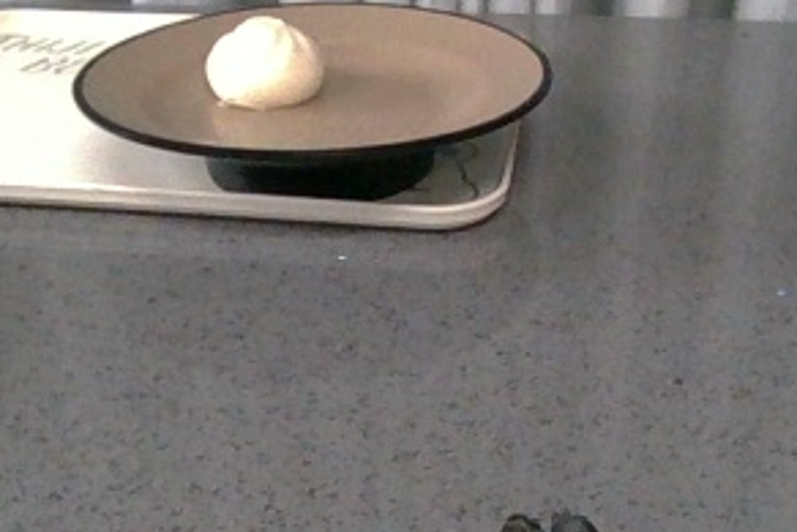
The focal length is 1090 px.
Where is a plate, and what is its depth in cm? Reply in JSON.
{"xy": [421, 80], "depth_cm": 57.8}
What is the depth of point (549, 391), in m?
0.379
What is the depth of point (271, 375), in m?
0.388
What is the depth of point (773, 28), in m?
0.756
